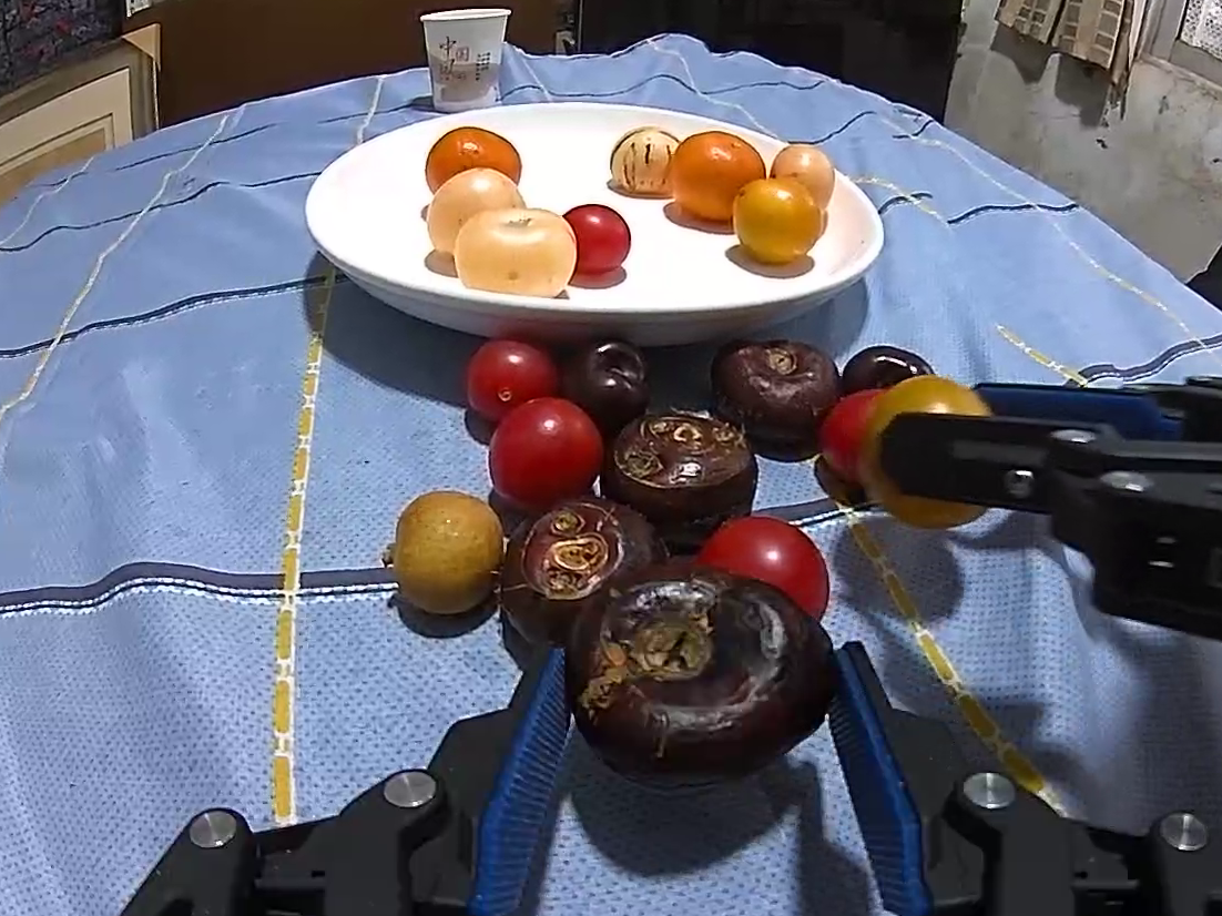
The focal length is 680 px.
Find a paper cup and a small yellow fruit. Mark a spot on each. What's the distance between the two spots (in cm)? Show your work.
Paper cup: pixel (466, 57), depth: about 42.9 cm
Small yellow fruit: pixel (445, 552), depth: about 14.4 cm
Difference in the image plane: about 37.1 cm
Depth difference = 42.9 - 14.4 = 28.5 cm
Total distance = sqrt(difference in the image plane^2 + depth difference^2) = sqrt(37.1^2 + 28.5^2) = 46.8 cm
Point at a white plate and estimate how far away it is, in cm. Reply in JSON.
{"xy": [594, 309], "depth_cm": 18.8}
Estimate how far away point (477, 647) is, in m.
0.15
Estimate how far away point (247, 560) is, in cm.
15.5
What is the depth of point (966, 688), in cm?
15.5
